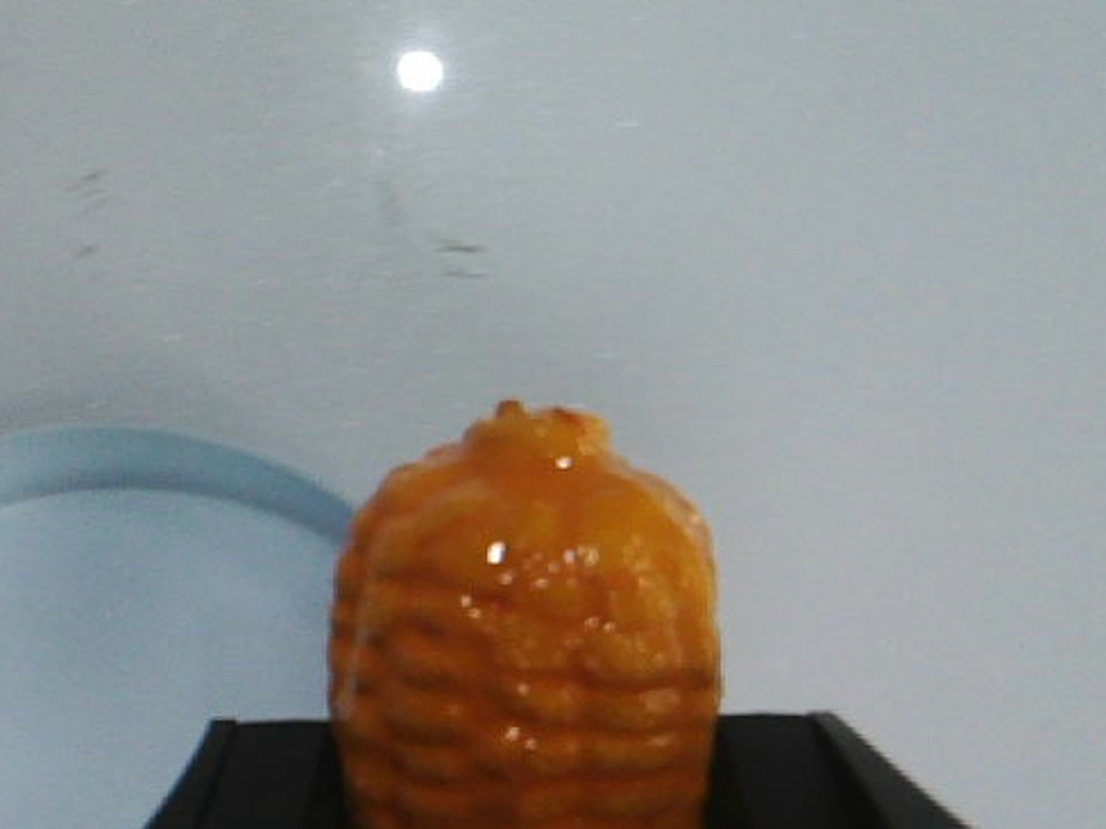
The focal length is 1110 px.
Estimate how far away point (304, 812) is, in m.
0.096
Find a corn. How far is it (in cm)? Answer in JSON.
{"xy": [524, 639], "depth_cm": 10.0}
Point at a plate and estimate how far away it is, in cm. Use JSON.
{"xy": [26, 624], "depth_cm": 25.7}
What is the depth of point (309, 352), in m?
0.272
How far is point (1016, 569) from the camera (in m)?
0.279
